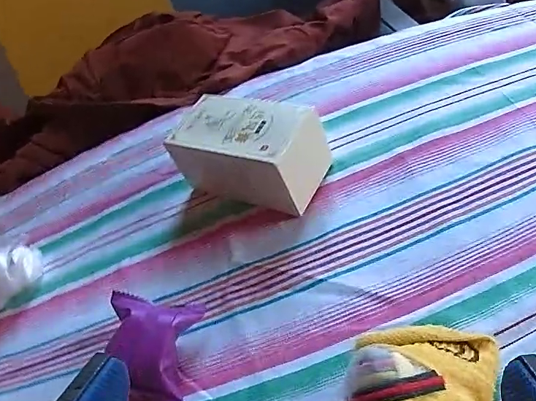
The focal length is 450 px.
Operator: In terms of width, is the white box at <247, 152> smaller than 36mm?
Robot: no
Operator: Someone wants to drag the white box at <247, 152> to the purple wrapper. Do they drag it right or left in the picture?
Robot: left
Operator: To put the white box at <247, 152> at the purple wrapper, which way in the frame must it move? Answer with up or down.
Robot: down
